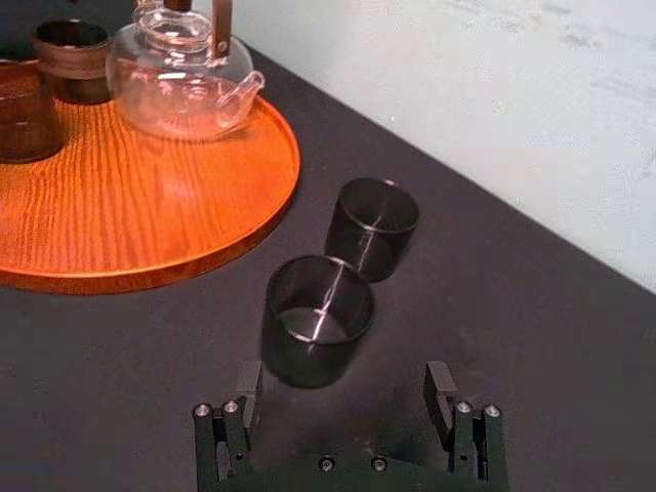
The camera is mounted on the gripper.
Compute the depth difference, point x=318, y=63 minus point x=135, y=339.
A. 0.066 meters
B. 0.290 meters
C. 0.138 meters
B. 0.290 meters
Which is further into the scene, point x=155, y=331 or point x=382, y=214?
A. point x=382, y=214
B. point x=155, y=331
A. point x=382, y=214
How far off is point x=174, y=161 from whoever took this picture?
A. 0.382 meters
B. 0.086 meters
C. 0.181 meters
A. 0.382 meters
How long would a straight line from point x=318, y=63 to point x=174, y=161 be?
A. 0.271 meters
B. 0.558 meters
A. 0.271 meters
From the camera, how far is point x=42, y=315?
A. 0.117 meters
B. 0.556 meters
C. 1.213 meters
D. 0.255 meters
D. 0.255 meters
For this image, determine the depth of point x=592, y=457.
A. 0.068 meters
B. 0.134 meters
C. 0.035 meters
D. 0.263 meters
D. 0.263 meters
